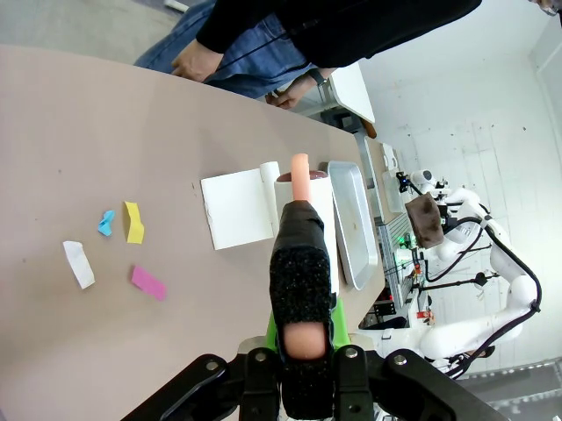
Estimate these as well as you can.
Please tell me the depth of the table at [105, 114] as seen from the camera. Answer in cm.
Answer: 32.1 centimetres
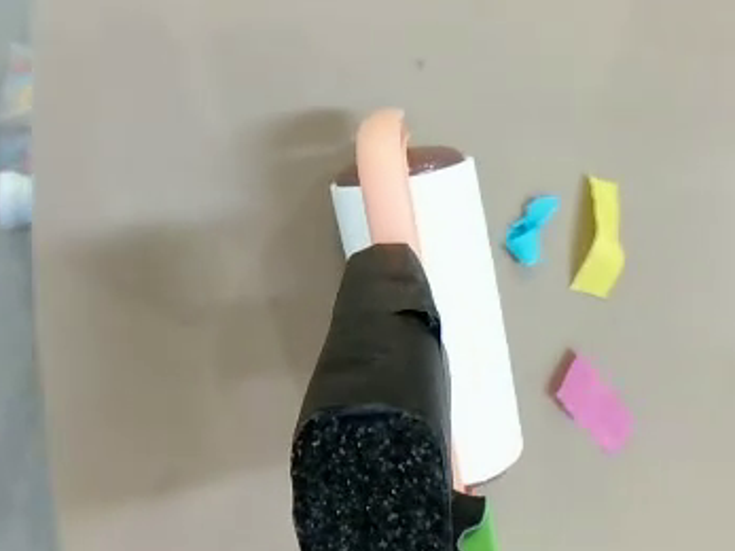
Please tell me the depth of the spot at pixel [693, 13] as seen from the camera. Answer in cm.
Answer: 31.9 centimetres
